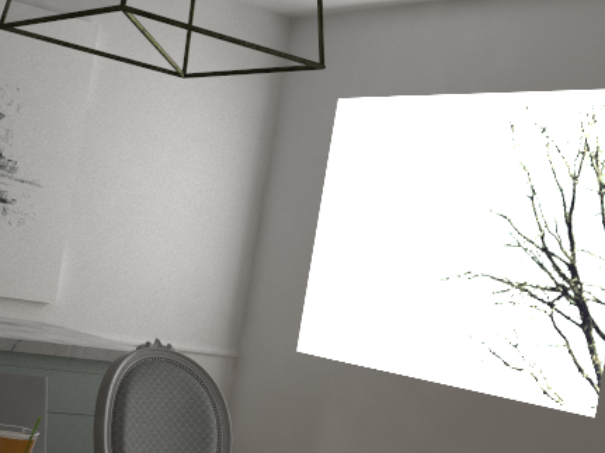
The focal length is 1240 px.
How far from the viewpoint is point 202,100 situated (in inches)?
246

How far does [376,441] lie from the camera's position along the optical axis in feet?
18.6

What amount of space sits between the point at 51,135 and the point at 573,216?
7.69 ft

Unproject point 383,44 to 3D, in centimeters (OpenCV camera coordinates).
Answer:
(37, -86, 605)

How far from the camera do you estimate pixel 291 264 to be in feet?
20.7

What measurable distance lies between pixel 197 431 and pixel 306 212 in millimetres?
3595

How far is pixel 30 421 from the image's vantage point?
7.85 feet

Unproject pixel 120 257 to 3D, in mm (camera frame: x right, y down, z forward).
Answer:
(-883, 147, 6000)

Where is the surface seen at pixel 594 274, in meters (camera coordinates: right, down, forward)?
(1.22, 0.21, 5.46)

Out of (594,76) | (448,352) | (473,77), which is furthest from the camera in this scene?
(448,352)

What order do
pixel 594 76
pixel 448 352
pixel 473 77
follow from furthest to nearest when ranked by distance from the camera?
pixel 448 352 → pixel 473 77 → pixel 594 76

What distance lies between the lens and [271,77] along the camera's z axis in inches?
257

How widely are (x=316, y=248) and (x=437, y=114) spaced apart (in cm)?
88

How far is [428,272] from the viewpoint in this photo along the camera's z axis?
6.17 m

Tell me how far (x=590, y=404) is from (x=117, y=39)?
8.85 ft

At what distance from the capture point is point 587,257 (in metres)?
5.51

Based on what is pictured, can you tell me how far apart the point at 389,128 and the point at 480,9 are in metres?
1.05

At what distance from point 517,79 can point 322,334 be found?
1.64 m

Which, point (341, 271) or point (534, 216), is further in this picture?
point (341, 271)

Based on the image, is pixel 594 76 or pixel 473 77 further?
pixel 473 77

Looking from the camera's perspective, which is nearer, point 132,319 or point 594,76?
point 594,76

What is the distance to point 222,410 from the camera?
279 centimetres

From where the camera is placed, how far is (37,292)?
5667 millimetres
